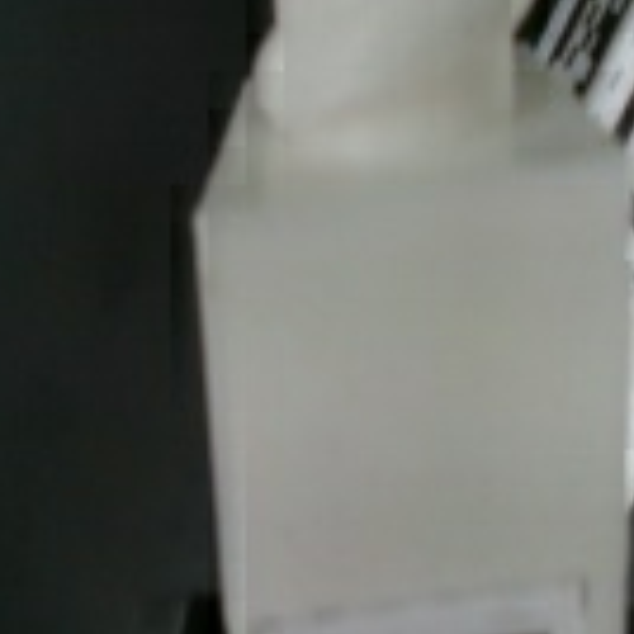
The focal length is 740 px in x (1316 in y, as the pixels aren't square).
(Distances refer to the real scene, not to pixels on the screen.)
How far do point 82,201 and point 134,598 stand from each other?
47 millimetres

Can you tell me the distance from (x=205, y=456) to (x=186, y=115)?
38 mm

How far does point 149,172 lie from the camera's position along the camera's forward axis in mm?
140

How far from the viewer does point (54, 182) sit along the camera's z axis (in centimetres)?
14.1

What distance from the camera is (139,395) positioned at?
14.8 centimetres

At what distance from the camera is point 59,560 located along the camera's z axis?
0.508 ft

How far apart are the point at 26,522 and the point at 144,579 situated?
2.4 cm

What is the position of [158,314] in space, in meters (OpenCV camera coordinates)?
(-0.030, 0.000, 0.145)

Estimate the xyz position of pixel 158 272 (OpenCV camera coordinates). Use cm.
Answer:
(-3.0, -0.5, 14.3)

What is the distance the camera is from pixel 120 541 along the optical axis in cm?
15.4

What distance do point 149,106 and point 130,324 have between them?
0.95 inches

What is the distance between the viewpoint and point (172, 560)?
15.4 cm

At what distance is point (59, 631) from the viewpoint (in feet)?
0.517

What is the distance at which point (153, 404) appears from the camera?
0.148 m

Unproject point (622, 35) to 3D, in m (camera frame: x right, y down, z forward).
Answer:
(0.043, -0.022, 0.102)

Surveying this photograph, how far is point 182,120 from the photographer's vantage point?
0.453 feet

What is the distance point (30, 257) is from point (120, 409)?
0.90 inches
